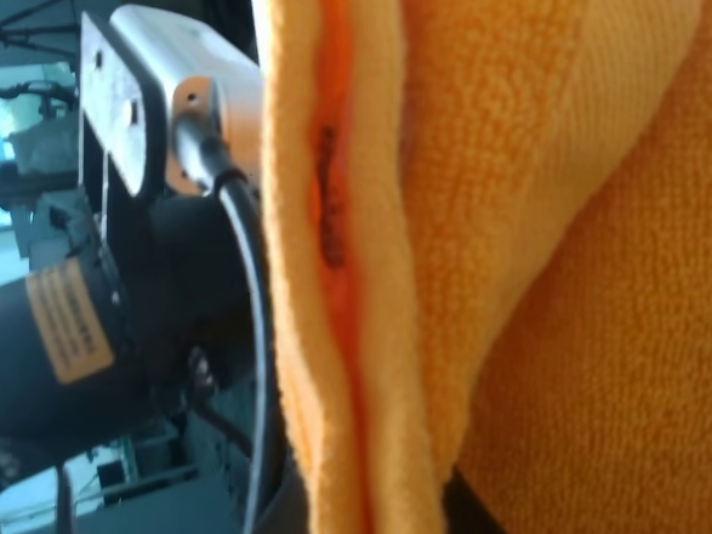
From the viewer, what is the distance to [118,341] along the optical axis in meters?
0.203

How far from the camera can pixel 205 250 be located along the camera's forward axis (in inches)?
8.11

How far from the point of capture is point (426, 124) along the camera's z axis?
0.083m

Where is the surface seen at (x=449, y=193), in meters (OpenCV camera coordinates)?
(0.010, -0.008, 0.082)

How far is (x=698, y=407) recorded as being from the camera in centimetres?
9.8

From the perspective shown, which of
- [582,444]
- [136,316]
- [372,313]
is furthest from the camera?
[136,316]

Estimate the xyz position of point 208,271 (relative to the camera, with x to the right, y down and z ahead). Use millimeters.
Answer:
(-41, 1, 206)

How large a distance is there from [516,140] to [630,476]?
0.178 feet

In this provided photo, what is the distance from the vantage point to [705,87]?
0.095 meters

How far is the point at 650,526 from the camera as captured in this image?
0.102m

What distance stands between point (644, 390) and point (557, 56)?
4.6 cm

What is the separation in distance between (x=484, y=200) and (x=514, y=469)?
4.4 cm

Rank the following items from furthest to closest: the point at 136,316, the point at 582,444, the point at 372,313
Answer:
the point at 136,316 > the point at 582,444 > the point at 372,313

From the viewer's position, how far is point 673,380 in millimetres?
99

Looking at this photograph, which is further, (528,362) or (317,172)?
(528,362)

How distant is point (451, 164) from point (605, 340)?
0.036m

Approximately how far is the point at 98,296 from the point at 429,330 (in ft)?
0.477

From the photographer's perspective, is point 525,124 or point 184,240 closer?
point 525,124

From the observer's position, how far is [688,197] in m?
0.097

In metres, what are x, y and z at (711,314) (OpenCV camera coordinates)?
(0.046, 0.006, 0.097)

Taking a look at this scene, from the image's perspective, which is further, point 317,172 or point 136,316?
point 136,316

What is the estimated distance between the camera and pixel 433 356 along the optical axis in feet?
0.267
